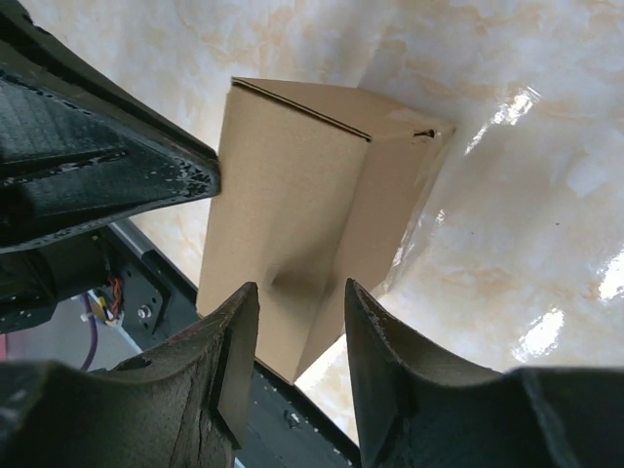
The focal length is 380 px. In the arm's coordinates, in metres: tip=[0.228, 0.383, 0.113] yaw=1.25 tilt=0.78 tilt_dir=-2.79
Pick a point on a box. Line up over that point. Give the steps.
Box: pixel (302, 185)
Where the gripper would land: (302, 289)
Gap right in the image ≈ 0.003 m
Gap up in the image ≈ 0.041 m
Image right, in the arm's axes = (cos(yaw), sin(yaw)) = (cos(1.25), sin(1.25)) = (0.315, 0.949)
Image up, in the arm's axes = (-sin(yaw), cos(yaw)) = (-0.949, 0.315)
Move = gap right × image right + gap up × image up = 0.003 × (0.315, 0.949) + 0.041 × (-0.949, 0.315) = (-0.038, 0.016) m
Target = tip + move = (0.228, 0.383) + (-0.038, 0.016) = (0.190, 0.399) m
Length of the move = √((-0.038)² + 0.016²) = 0.041 m
Lined up already (within 0.02 m)? 0.041 ≥ 0.02, so no
